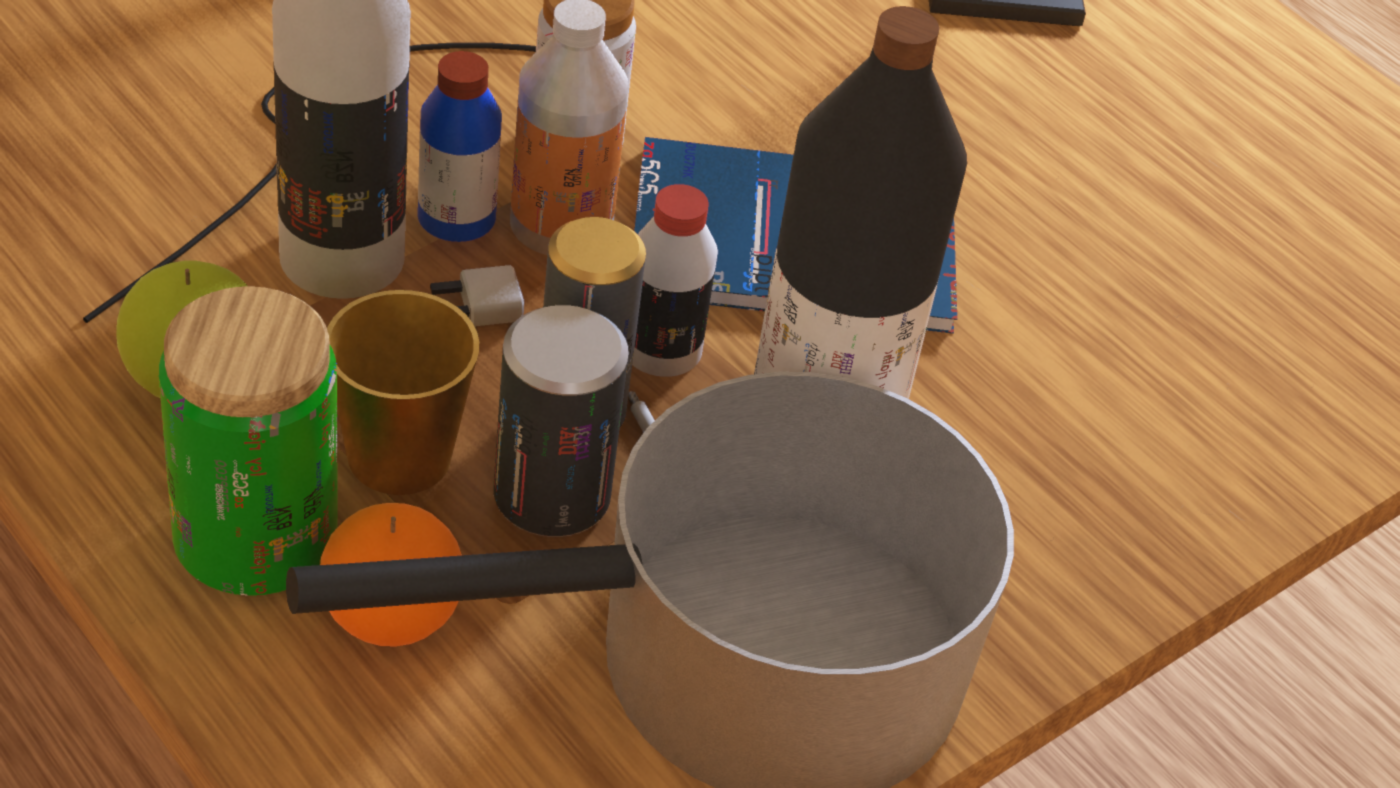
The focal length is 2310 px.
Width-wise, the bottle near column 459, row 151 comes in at 0.05m.
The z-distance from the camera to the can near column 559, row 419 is 1.20m.
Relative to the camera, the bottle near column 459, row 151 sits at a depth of 1.38m.
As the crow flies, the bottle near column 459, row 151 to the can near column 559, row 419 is 0.25m.
